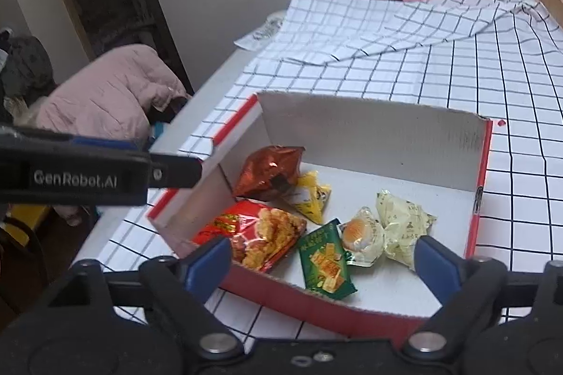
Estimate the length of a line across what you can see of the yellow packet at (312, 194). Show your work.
Real span ≈ 4.3 cm
Edge pixels: (296, 183), (326, 205)
Span in the image = sqrt((326 - 296)^2 + (205 - 183)^2) = 37 px
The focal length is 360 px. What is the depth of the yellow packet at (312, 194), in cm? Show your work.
Depth = focal length * real span / span in the image = 360 * 4.3 / 37 = 41.8 cm
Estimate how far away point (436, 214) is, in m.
0.377
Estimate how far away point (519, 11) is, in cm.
66.4
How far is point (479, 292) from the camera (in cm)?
7.4
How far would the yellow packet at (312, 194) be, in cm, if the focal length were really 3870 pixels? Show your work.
Depth = focal length * real span / span in the image = 3870 * 4.3 / 37 = 449.8 cm
